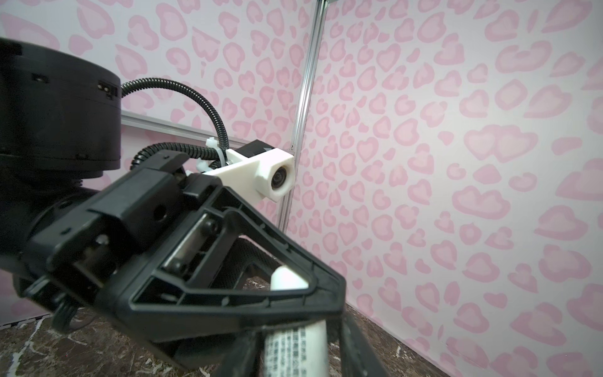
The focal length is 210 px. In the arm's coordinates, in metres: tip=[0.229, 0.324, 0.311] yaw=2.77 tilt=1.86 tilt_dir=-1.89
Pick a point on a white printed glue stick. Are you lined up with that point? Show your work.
White printed glue stick: at (296, 352)
Where the gripper would land, going straight down: (297, 310)
Error right in the picture: about 0.000 m
Error up in the picture: about -0.017 m
Picture right, in the arm's axes = (cos(yaw), sin(yaw)) = (cos(2.77), sin(2.77)) = (-0.932, 0.363)
Picture up, in the arm's axes = (-sin(yaw), cos(yaw)) = (-0.363, -0.932)
Move = error right * picture right + error up * picture up = 0.000 * (-0.932, 0.363) + (-0.017) * (-0.363, -0.932) = (0.006, 0.016) m
Goal = tip + move = (0.229, 0.324) + (0.006, 0.016) = (0.235, 0.340) m
Length of the move = sqrt(0.006^2 + 0.016^2) = 0.017 m
Lined up (within 0.02 m)? 0.017 < 0.02, so yes
